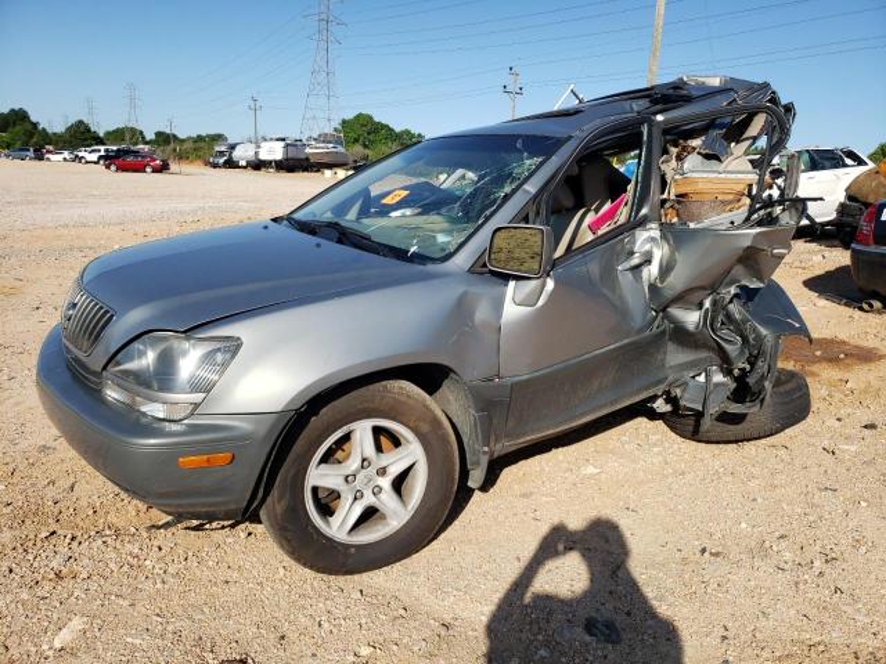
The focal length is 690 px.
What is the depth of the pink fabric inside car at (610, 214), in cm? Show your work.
Edge pixels: (589, 230), (627, 196)
Real size ≈ 27.0 cm
Apparent size = √((627 − 589)² + (230 − 196)²) = 51 px
Distance = focal length × real size / apparent size = 690 × 27.0 / 51 = 365.3 cm
